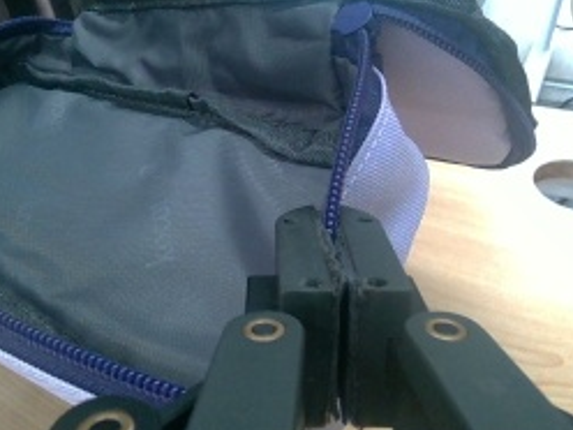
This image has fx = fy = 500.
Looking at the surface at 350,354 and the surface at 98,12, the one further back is the surface at 98,12.
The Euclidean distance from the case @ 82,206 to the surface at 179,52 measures eight centimetres.
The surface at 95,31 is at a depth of twenty-two centimetres.
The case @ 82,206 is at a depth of seventeen centimetres.
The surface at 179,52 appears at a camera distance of twenty-one centimetres.
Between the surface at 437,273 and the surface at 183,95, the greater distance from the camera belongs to the surface at 437,273.
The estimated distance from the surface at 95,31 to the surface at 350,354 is twenty centimetres.
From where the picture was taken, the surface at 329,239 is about ten centimetres away.
